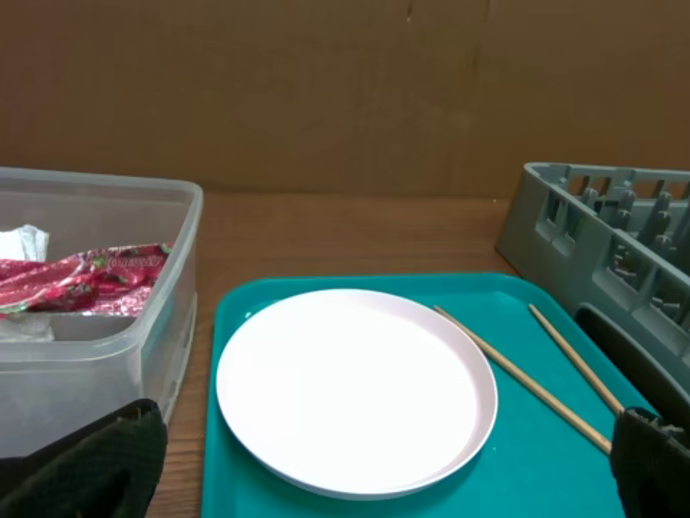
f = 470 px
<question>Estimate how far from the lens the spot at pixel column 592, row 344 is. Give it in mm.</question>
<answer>374</answer>
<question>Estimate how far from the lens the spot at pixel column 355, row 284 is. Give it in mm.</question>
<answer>423</answer>
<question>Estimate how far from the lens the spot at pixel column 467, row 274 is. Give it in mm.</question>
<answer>448</answer>
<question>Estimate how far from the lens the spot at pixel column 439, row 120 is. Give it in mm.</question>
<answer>609</answer>
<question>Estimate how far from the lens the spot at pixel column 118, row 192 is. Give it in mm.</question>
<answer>347</answer>
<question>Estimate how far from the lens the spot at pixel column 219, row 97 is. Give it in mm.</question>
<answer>555</answer>
